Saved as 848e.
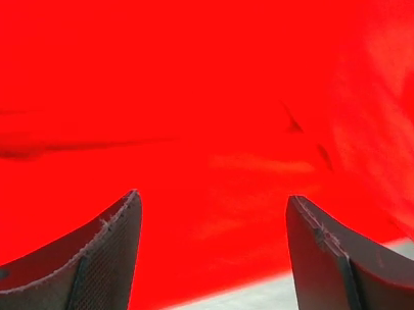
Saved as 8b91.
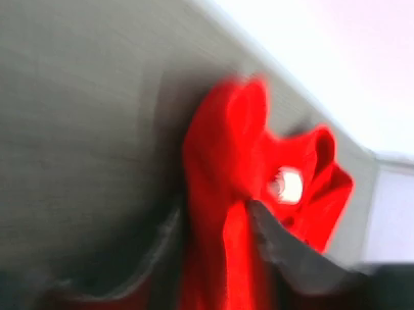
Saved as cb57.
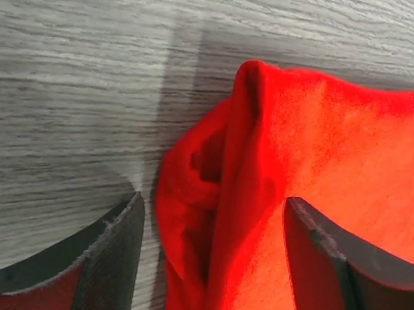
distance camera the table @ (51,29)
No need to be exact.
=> 5 inches
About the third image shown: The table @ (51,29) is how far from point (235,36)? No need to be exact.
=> 3 inches
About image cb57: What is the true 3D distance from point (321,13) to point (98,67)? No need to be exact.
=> 4 inches
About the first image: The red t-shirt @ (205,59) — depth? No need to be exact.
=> 9 inches
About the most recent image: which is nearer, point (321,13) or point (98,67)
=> Point (98,67)
